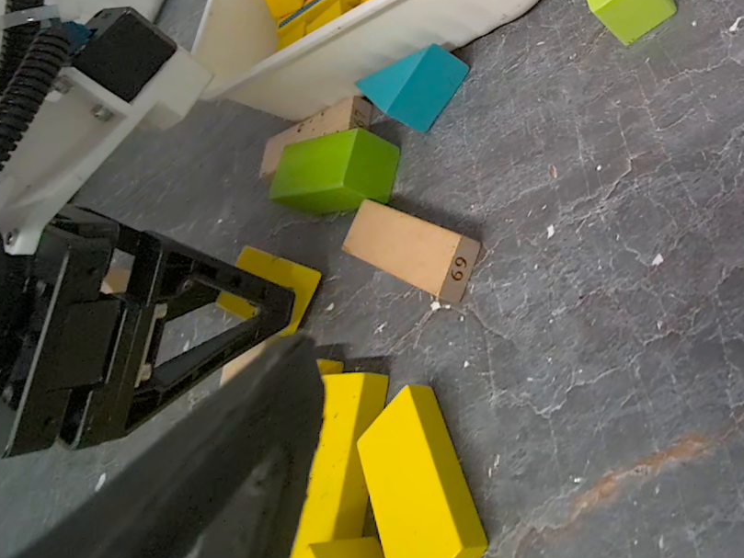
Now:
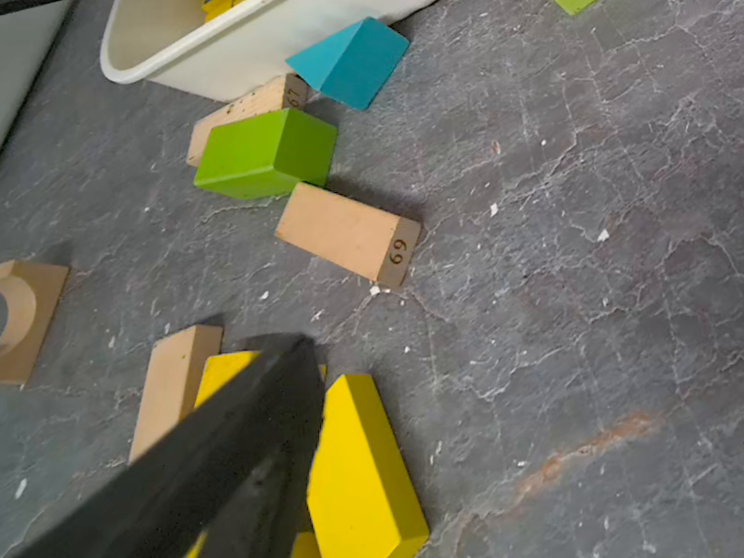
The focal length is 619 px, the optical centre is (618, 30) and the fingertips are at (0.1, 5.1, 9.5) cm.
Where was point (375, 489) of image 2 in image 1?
[438, 498]
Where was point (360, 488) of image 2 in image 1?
[422, 497]
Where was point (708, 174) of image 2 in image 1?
out of view
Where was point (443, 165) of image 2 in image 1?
[501, 186]
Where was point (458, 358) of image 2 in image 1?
[516, 374]
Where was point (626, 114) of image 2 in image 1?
[680, 142]
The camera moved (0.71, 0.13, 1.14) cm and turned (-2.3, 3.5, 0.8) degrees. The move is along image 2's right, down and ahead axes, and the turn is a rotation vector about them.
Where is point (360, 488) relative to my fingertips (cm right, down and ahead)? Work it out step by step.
In image 1: (422, 497)
Lens distortion: small
Without the rotation = (422, 497) rotated by (2.3, -3.5, -0.8) degrees = (392, 471)
Disparity in x = 392 - 360 = 32 px
Pixels from centre = 392 - 618 = -226 px
Depth = (focal length * move right - pixels from centre * move ahead) / disparity = (619 * 0.71 - (-226) * 1.14) / 32 = (439.49 - (-257.64)) / 32 = 697.13 / 32 = 21.8 cm
Right of the camera ≈ -9.1 cm
Down from the camera ≈ 15.1 cm
From the fingertips = (right, down, depth) - fingertips = (-9.1, 15.1, 21.8) - (0.1, 5.1, 9.5) = (-9.2, 10.0, 12.3) cm
Between the fingers? no
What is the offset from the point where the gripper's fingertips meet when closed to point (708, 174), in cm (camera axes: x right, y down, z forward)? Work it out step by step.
In image 1: out of view, so can't triangulate
Depth by eye ≈ 21.7 cm
Right of the camera ≈ 3.2 cm
Down from the camera ≈ 4.7 cm
From the fingertips = (right, down, depth) - fingertips = (3.2, 4.7, 21.7) - (0.1, 5.1, 9.5) = (3.1, -0.4, 12.2) cm
Between the fingers? no
